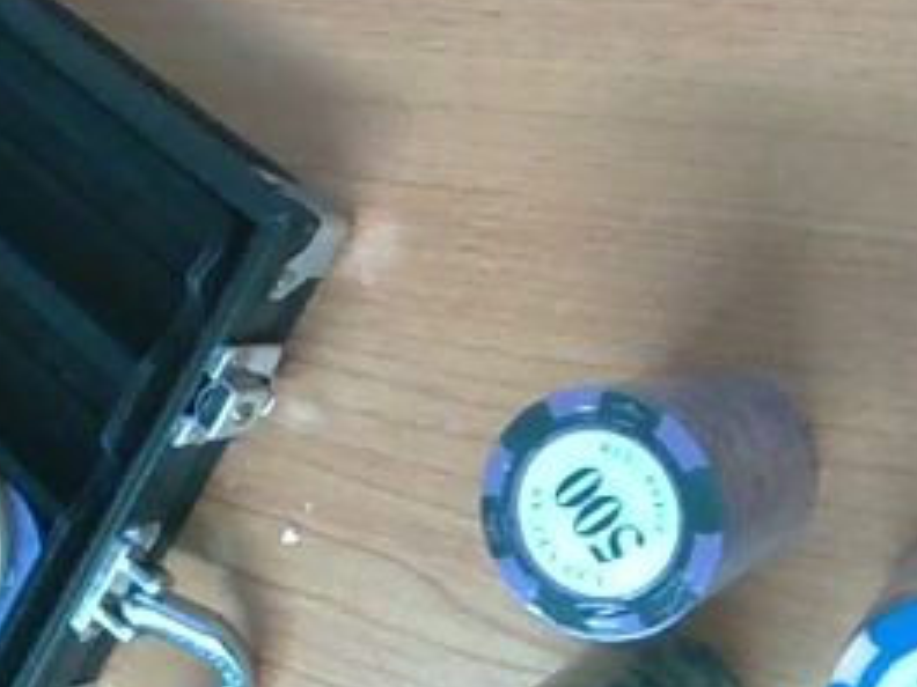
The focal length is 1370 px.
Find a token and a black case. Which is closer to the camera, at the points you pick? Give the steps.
Token: at (630, 497), depth ~ 21.1 cm
Black case: at (67, 265), depth ~ 34.5 cm
Depths: 21.1 < 34.5
Closer to the camera: token
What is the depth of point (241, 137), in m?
0.334
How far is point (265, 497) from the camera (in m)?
0.330
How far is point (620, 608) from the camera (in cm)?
21.2
